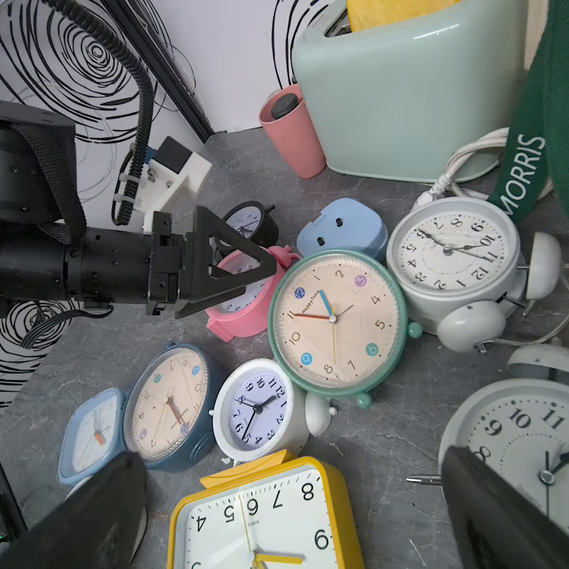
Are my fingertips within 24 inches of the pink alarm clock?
Yes.
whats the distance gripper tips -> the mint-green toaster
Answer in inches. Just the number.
12.5
